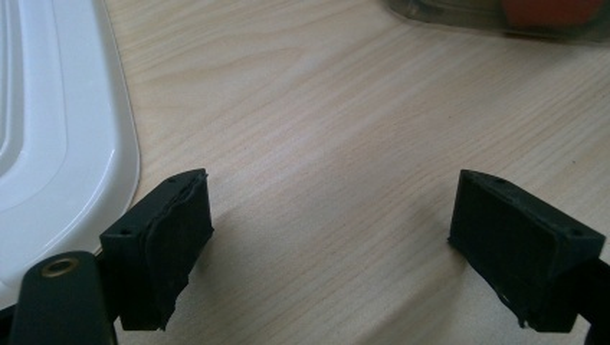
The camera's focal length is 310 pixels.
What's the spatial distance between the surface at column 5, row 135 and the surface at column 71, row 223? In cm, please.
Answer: That's roughly 5.9 centimetres.
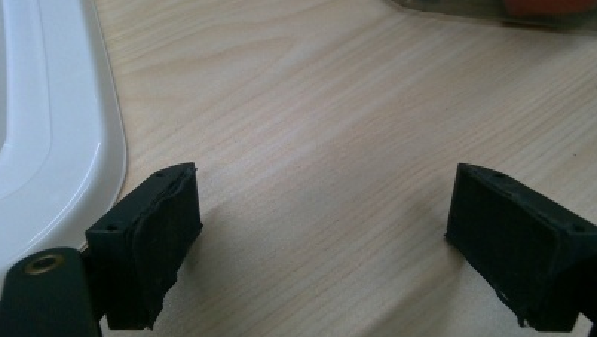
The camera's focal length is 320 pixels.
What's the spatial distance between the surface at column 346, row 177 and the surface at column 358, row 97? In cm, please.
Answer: That's roughly 3.7 centimetres.
